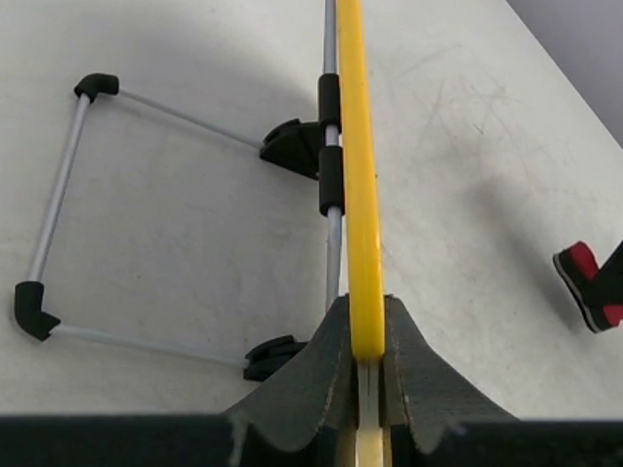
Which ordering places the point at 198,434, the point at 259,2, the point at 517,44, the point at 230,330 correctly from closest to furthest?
the point at 198,434 → the point at 230,330 → the point at 259,2 → the point at 517,44

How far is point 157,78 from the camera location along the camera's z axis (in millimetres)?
378

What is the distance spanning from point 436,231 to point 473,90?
0.757ft

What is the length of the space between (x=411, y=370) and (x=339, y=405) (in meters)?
0.016

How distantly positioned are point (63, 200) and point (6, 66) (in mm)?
85

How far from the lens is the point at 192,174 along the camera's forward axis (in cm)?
35.1

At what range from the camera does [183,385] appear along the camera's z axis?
0.914 ft

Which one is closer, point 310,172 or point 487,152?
point 310,172

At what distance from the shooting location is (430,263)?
0.414 metres

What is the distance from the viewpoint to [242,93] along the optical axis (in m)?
0.413

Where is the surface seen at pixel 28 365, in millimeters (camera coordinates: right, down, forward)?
(-113, 53, 252)

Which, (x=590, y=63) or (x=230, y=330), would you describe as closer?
(x=230, y=330)

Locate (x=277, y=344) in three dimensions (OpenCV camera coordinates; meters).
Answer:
(-0.016, 0.055, 0.301)

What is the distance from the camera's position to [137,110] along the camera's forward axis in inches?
14.03

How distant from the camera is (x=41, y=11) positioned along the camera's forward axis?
1.181 feet

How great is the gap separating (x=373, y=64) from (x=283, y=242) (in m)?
0.239

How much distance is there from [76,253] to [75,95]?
0.100m

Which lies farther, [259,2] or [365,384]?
[259,2]

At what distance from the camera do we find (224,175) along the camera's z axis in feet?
1.194

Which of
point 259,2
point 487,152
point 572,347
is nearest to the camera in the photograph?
point 572,347

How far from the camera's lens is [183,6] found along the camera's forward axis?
1.413ft

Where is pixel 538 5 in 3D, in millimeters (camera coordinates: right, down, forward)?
(320, -322, 811)

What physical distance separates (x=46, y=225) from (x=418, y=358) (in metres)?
0.235
